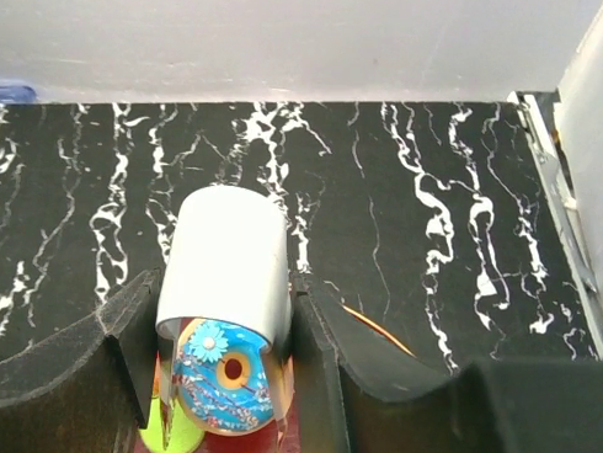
How far is the blue donut from me, looking through this camera, in centimetres?
~11.5 cm

How wide is the blue donut where the fingers would close on it, in centimetres?
~1.9 cm

